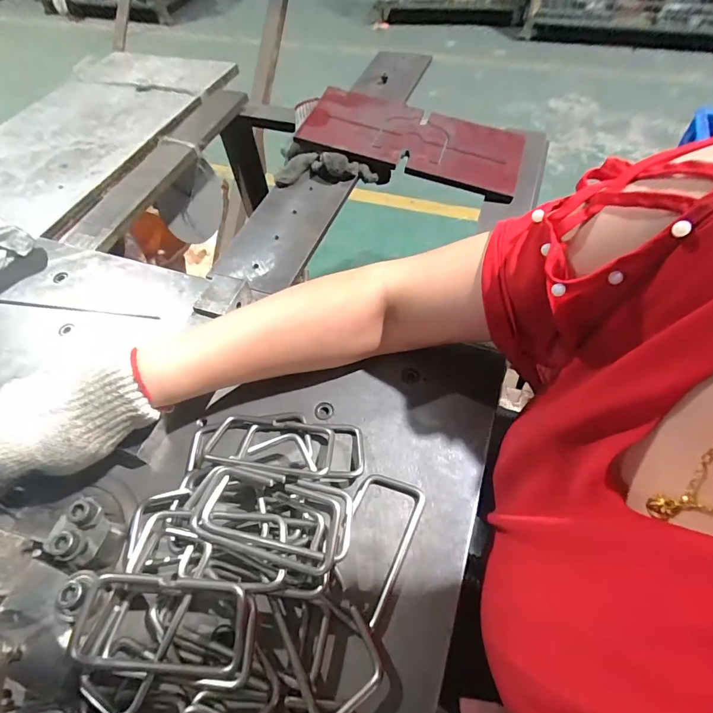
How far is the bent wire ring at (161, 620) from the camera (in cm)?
25.8
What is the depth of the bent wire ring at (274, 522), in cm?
29.3
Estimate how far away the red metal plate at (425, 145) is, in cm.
58.7
